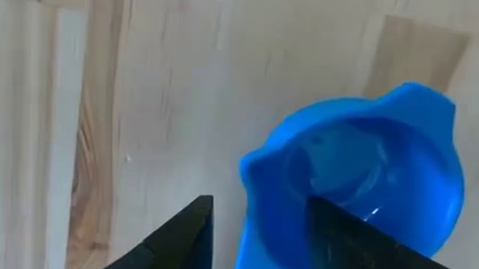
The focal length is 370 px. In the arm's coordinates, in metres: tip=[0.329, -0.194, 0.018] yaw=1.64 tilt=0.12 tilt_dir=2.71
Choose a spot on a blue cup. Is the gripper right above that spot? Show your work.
Blue cup: at (360, 152)
Spot straight below the gripper: (264, 212)
Offset right in the picture ≈ 0.031 m
Offset up in the picture ≈ 0.015 m
Picture right, in the arm's axes = (cos(yaw), sin(yaw)) = (cos(1.64), sin(1.64)) = (-0.069, 0.998)
Picture up, in the arm's axes = (-sin(yaw), cos(yaw)) = (-0.998, -0.069)
Move = offset right × picture right + offset up × picture up = 0.031 × (-0.069, 0.998) + 0.015 × (-0.998, -0.069) = (-0.017, 0.030) m
Target = tip + move = (0.329, -0.194) + (-0.017, 0.030) = (0.312, -0.164) m
Length of the move = √((-0.017)² + 0.030²) = 0.034 m
Lined up (within 0.02 m)? 0.034 ≥ 0.02, so no
